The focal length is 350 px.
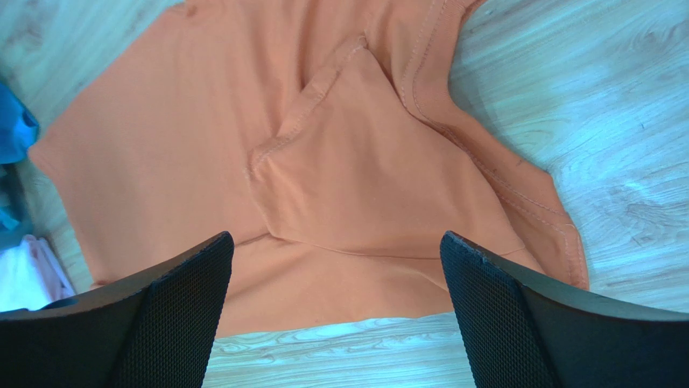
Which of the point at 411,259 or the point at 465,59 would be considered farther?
the point at 411,259

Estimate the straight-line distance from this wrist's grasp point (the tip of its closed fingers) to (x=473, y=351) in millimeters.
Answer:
67

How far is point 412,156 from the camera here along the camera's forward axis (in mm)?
257

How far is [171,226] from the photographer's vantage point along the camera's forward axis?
40.4 centimetres

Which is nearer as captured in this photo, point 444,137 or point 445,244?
point 445,244

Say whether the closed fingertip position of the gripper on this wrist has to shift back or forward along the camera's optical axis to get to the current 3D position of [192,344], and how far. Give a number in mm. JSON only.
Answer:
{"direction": "back", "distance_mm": 43}

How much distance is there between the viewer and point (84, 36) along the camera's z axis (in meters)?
0.41

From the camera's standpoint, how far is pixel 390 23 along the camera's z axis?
0.24m

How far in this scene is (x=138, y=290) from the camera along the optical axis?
0.273 ft

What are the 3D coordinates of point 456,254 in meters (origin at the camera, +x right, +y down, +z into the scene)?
(0.043, 0.023, 0.129)

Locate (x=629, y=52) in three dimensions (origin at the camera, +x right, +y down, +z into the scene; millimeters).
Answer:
(159, -77, 189)

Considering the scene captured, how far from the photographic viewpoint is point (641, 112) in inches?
7.55

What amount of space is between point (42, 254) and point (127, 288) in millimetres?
618

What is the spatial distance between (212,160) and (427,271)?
234mm

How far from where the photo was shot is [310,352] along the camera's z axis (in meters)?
0.34

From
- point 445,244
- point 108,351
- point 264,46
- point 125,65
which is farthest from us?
point 125,65

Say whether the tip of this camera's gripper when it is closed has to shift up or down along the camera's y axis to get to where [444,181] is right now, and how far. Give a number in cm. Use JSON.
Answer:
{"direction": "up", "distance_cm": 2.5}

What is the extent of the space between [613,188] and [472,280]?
0.503 feet

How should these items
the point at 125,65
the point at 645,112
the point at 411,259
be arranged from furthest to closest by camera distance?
the point at 125,65
the point at 411,259
the point at 645,112

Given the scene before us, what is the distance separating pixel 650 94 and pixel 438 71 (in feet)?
0.38

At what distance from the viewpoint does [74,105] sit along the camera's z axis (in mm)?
445

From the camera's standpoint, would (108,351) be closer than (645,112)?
Yes

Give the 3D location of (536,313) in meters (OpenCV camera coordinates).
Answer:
(0.044, 0.027, 0.076)

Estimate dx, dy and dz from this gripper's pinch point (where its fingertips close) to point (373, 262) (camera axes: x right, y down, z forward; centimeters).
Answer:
(2.9, 4.1, 14.1)

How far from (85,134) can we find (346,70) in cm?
38.3

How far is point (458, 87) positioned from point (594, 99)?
78 millimetres

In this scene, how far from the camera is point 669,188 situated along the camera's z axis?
0.19m
